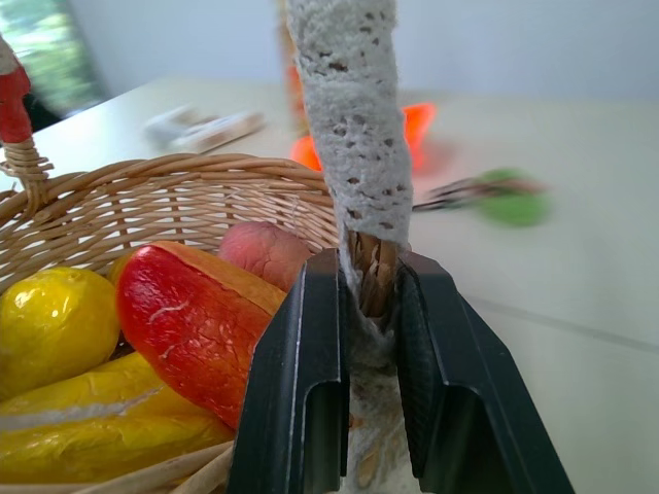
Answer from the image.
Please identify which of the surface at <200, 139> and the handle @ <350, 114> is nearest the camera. It looks like the handle @ <350, 114> is nearer.
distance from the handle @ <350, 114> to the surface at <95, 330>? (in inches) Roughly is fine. I'd say 7 inches.
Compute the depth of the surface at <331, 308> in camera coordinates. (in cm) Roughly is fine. About 7 centimeters.
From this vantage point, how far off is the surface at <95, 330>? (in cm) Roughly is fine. Looks like 20 centimeters.
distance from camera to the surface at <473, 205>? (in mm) The surface at <473, 205> sits about 334 millimeters away.
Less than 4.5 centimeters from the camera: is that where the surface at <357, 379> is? nope
